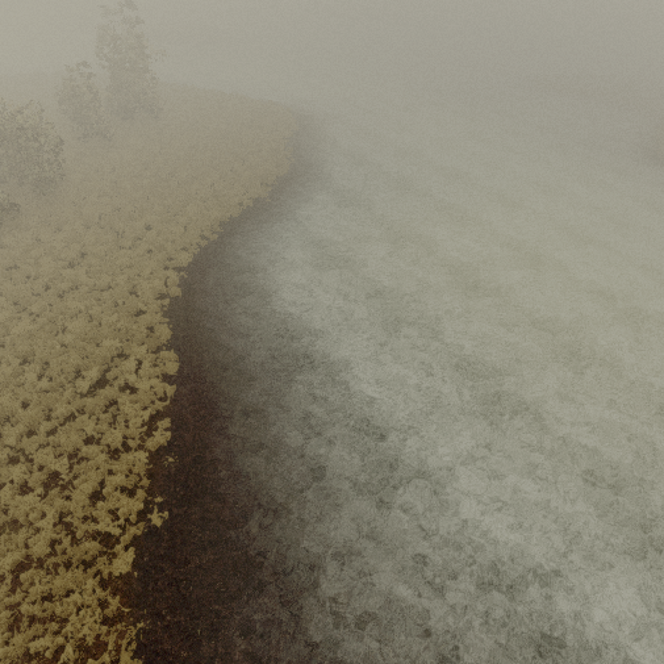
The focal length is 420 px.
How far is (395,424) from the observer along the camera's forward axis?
1441cm

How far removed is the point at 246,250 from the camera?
20596 mm

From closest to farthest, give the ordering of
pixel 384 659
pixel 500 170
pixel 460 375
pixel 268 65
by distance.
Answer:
pixel 384 659
pixel 460 375
pixel 500 170
pixel 268 65

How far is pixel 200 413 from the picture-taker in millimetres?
13378

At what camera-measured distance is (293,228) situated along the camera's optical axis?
22897 millimetres

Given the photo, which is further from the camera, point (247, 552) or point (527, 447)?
point (527, 447)

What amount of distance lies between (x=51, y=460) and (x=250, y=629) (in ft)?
22.1

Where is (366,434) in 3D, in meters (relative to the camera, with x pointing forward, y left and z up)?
(13.90, -1.03, -3.23)

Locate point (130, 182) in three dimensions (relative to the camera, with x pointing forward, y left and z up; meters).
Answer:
(24.05, 12.25, 9.12)

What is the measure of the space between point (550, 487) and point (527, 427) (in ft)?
6.96

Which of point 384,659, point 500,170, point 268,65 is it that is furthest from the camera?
point 268,65

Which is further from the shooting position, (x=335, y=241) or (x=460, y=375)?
(x=335, y=241)

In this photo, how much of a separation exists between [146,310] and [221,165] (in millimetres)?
14805

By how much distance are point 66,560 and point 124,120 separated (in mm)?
32135

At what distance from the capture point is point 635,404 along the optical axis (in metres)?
17.0

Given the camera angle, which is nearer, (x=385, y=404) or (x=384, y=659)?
(x=384, y=659)

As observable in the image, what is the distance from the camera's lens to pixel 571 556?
12.2 metres

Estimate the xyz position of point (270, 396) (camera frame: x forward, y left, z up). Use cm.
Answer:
(1433, 215, -213)

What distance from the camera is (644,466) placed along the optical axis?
14.9 metres
